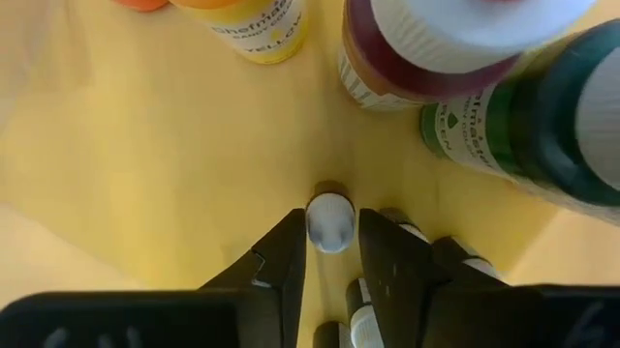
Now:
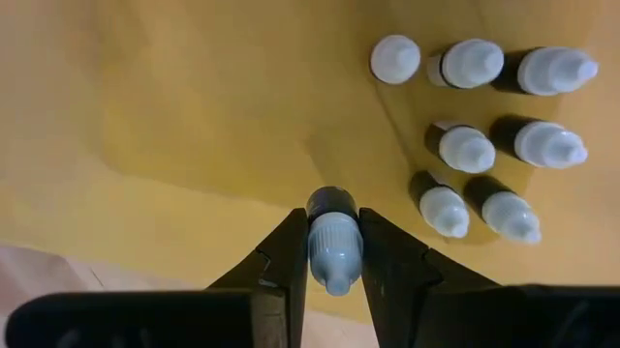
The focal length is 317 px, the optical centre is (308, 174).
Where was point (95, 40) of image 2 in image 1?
[30, 54]
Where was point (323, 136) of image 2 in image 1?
[244, 247]
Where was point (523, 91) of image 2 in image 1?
hidden
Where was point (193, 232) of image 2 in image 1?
hidden
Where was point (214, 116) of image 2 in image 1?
[134, 183]
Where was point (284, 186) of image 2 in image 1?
[185, 282]
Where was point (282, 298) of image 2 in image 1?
on the gripper
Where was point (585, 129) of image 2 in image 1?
hidden
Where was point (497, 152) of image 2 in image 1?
hidden
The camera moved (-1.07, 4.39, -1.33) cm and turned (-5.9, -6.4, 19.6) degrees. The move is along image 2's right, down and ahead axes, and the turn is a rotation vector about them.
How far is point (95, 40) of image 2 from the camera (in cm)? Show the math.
Same point in image 1: (30, 54)
Lens distortion: small
Without the rotation = (30, 54) rotated by (5.9, 6.4, -19.6) degrees = (54, 119)
Parallax in y = 119 - 40 = 79 px
Pixels from centre = 119 - 174 = -55 px
Depth = (focal length · move down - pixels from centre · move ahead) / parallax = (317 · 4.39 - (-55) · (-1.33)) / 79 = (1391.63 - 73.15) / 79 = 1318.48 / 79 = 16.7 cm
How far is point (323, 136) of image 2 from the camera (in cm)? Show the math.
Same point in image 1: (244, 247)
Lens distortion: small
Without the rotation = (244, 247) rotated by (5.9, 6.4, -19.6) degrees = (302, 224)
Parallax in y = 224 - 136 = 88 px
Pixels from centre = 224 - 174 = 50 px
Depth = (focal length · move down - pixels from centre · move ahead) / parallax = (317 · 4.39 - 50 · (-1.33)) / 88 = (1391.63 - (-66.5)) / 88 = 1458.13 / 88 = 16.6 cm
